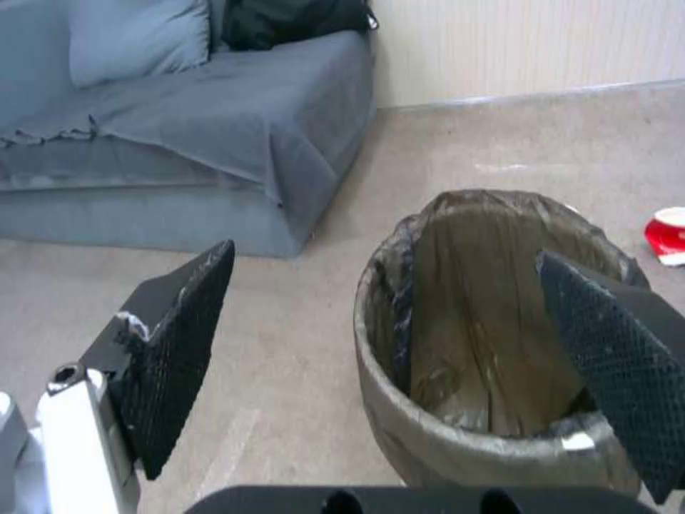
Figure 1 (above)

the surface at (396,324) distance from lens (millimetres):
388
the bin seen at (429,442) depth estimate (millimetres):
256
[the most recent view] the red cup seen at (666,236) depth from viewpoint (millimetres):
598
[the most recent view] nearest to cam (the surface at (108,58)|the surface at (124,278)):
surface at (124,278)
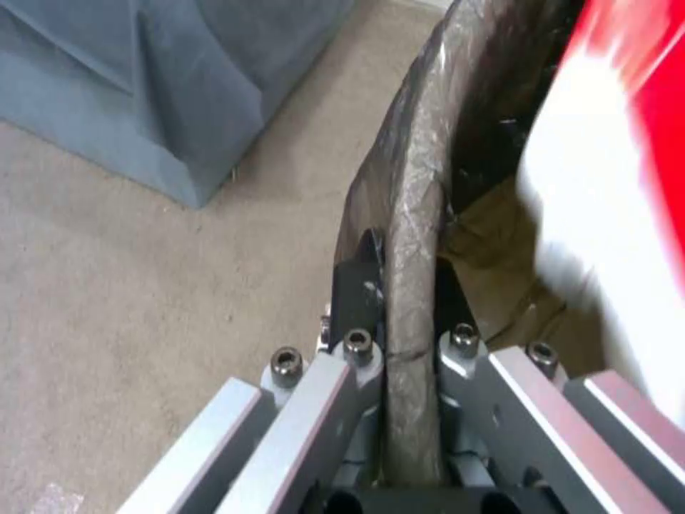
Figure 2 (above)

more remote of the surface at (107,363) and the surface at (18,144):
surface at (18,144)
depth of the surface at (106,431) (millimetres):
404
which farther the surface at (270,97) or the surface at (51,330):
surface at (270,97)
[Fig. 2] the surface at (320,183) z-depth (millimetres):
613
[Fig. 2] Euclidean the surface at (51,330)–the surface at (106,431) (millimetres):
153
